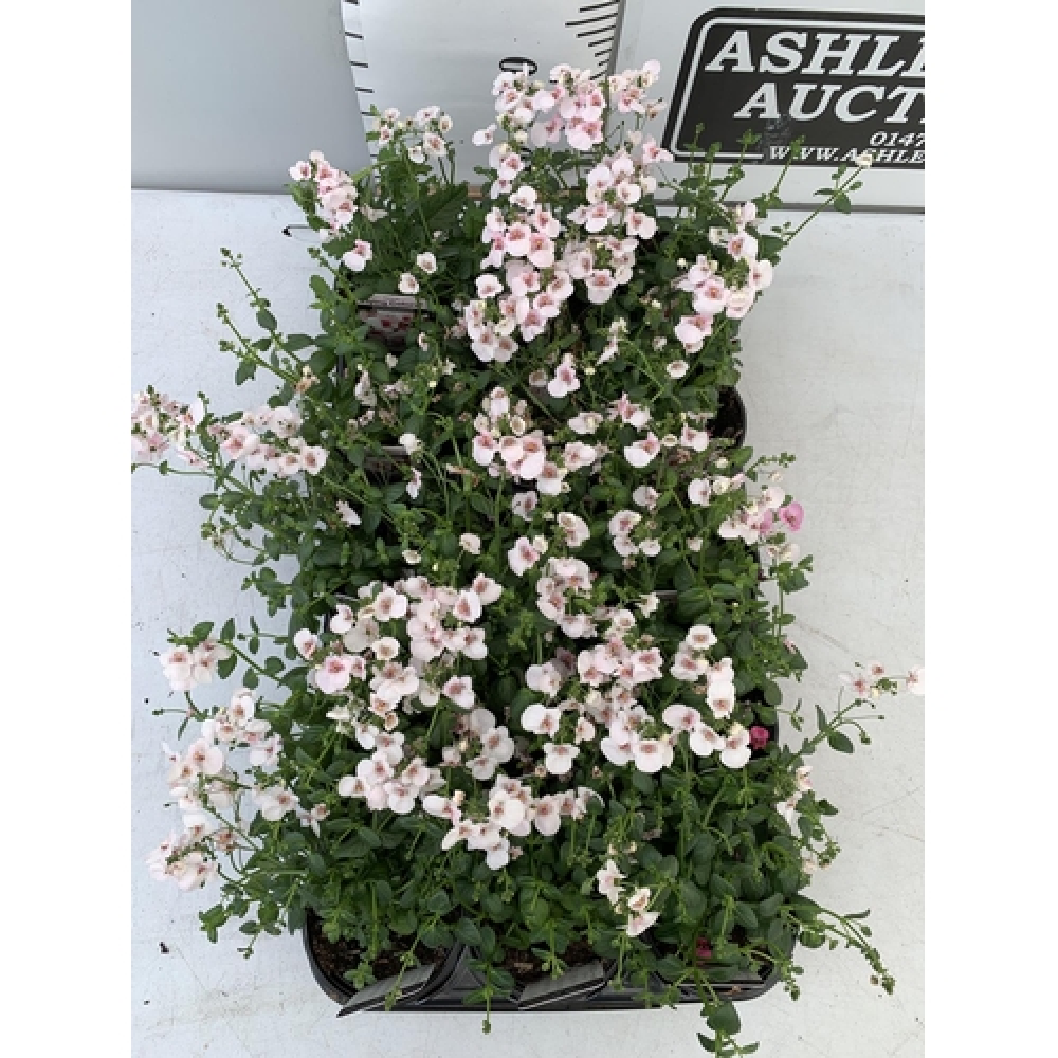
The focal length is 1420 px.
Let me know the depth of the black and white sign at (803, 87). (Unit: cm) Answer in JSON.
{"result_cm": 114.8}

